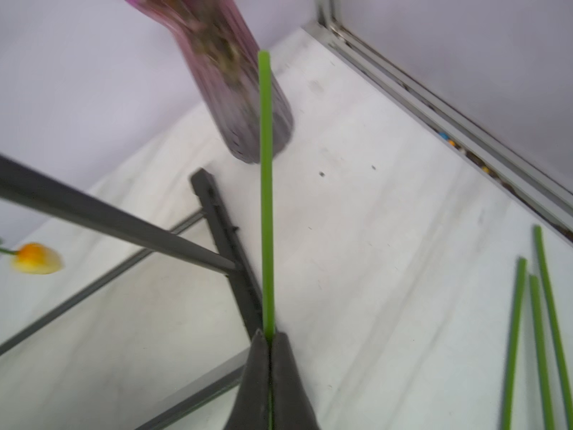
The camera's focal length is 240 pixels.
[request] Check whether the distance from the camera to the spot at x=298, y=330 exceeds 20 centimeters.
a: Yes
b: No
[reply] a: Yes
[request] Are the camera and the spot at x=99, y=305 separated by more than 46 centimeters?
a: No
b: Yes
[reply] a: No
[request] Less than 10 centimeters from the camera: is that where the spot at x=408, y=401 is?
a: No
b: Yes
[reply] a: No
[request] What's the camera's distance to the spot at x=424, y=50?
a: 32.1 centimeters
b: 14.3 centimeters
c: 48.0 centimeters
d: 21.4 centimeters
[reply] a: 32.1 centimeters
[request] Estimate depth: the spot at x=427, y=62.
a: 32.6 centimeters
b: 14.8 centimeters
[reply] a: 32.6 centimeters
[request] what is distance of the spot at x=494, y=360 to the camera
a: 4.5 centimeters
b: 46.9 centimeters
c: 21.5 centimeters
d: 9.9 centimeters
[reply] c: 21.5 centimeters
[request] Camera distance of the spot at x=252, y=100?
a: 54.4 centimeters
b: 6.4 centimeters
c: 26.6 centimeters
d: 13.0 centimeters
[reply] c: 26.6 centimeters
